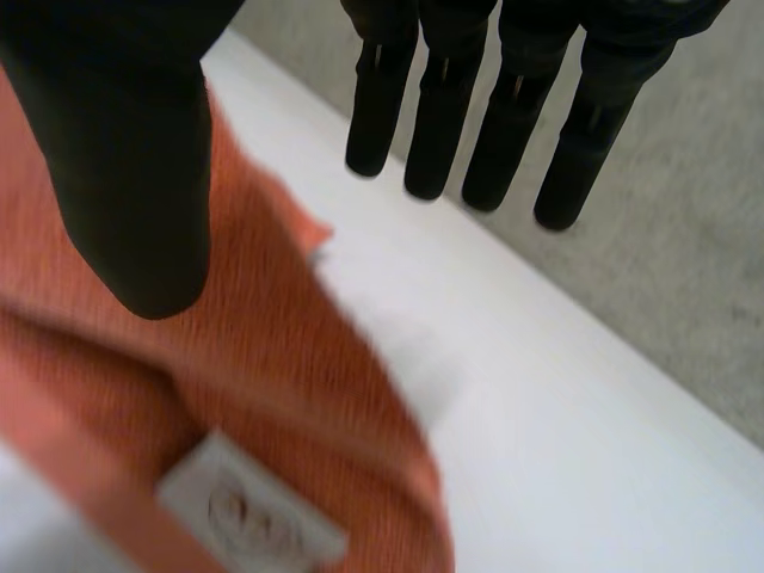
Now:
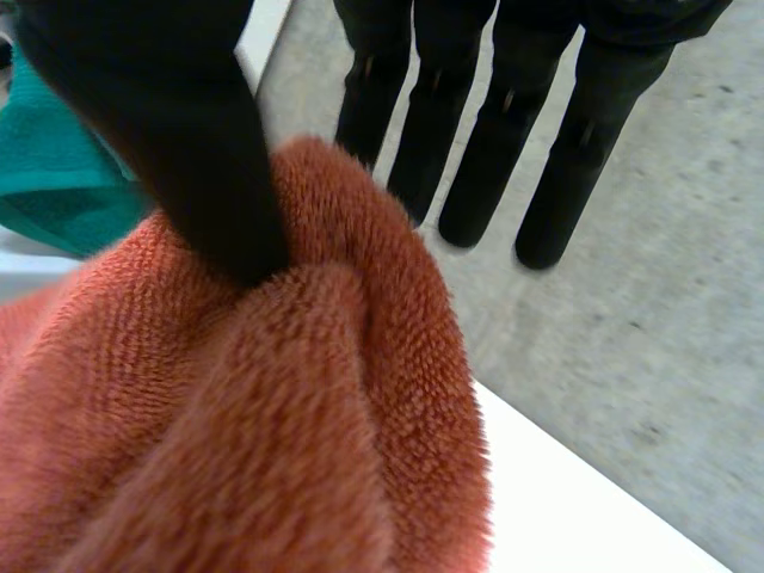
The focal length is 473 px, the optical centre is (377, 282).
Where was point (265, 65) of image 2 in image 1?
out of view
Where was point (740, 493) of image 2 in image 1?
[636, 274]
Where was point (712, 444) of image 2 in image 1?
[622, 234]
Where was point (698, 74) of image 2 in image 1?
out of view
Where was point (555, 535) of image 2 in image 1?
[476, 293]
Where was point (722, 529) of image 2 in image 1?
[617, 304]
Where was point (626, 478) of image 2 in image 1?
[547, 266]
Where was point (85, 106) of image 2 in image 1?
on the gripper
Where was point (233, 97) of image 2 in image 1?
on the gripper
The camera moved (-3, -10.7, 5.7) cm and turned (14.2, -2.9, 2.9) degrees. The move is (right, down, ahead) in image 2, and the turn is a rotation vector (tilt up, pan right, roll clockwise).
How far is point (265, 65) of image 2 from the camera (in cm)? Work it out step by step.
Match in image 1: out of view, so can't triangulate
Depth by eye ≈ 82.4 cm
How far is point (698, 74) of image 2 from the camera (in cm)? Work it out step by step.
Match in image 1: out of view, so can't triangulate
Depth by eye ≈ 50.0 cm
